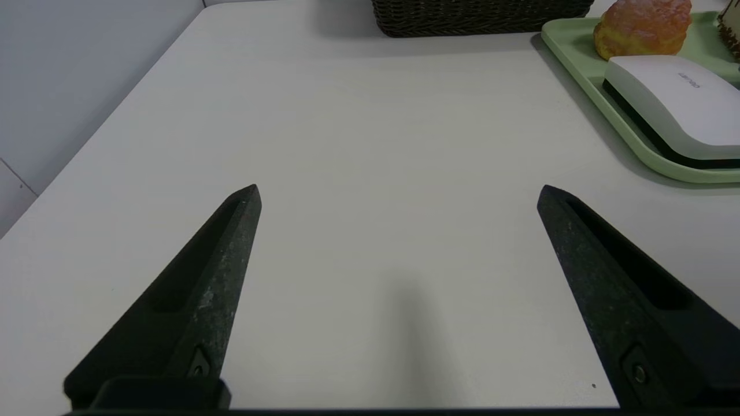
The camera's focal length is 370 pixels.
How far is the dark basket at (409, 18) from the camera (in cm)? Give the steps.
Physical span ≈ 19.8 cm
Opposite edges: (376, 18), (556, 18)
Span in pixels = 556 − 376 = 180 px
Depth = focal length × physical span ÷ span in pixels = 370 × 19.8 ÷ 180 = 40.7 cm
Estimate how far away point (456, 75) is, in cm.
36.0
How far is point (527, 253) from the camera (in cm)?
21.3
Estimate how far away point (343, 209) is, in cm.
24.4
